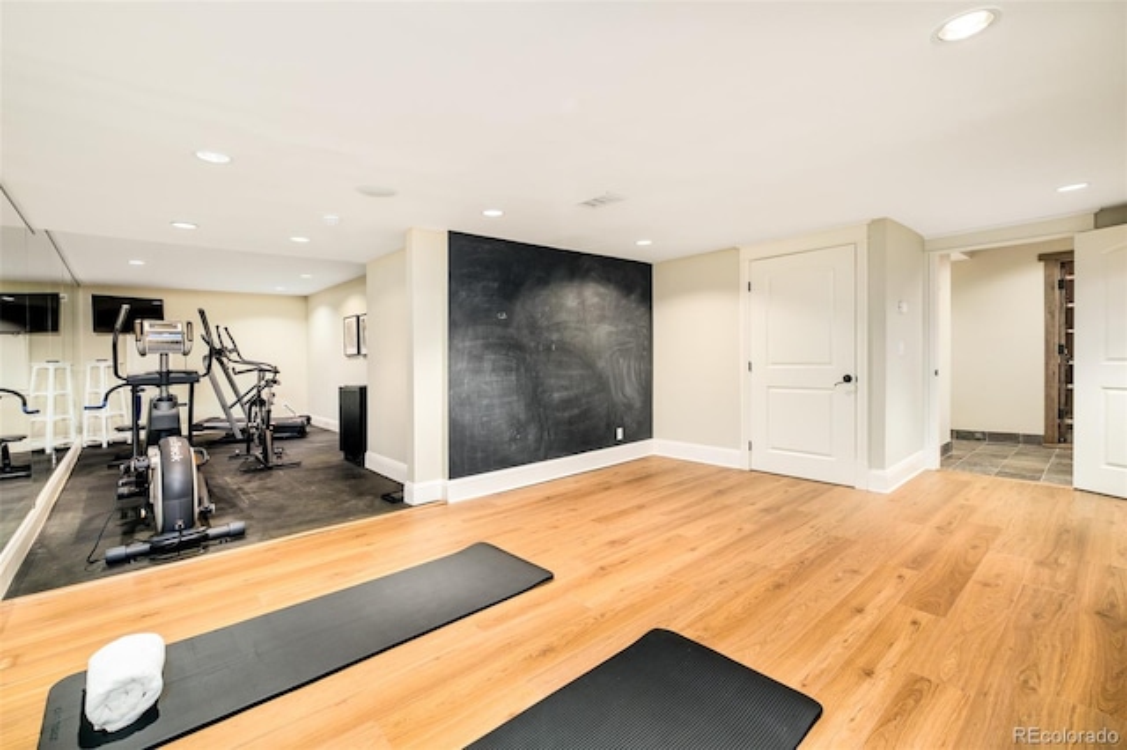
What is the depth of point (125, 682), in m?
1.623
